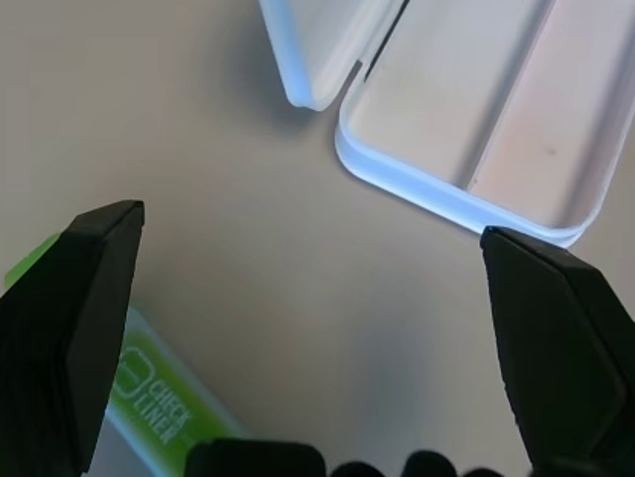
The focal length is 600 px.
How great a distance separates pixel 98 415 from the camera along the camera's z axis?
9.2cm

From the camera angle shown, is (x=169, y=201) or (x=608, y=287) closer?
(x=608, y=287)

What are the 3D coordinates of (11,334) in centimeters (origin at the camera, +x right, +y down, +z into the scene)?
(-4.0, 1.3, 7.6)

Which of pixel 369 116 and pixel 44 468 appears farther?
pixel 369 116

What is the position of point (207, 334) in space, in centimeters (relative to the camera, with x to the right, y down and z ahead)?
(-3.3, 2.9, 18.1)

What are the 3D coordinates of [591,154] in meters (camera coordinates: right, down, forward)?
(0.088, -0.027, 0.201)

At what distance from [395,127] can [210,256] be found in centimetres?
7.5

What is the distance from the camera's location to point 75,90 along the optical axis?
0.209 metres

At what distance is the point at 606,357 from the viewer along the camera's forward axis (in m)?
0.085

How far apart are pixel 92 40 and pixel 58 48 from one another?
0.042ft

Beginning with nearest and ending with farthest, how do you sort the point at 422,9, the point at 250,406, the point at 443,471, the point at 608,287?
the point at 443,471 → the point at 608,287 → the point at 250,406 → the point at 422,9

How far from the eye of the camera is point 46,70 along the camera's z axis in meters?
0.213

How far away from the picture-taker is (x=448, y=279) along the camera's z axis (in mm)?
188

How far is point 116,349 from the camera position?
0.101 meters

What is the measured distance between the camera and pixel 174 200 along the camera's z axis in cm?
19.5

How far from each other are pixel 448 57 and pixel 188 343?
13.2 cm

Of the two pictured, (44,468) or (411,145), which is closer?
(44,468)

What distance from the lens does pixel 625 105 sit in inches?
8.11

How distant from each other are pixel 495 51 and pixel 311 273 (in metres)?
0.104

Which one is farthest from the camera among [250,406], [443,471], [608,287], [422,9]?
[422,9]

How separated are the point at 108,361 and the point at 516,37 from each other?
0.603 ft

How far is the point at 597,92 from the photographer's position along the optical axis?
0.209 metres

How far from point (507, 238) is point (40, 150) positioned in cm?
15.9
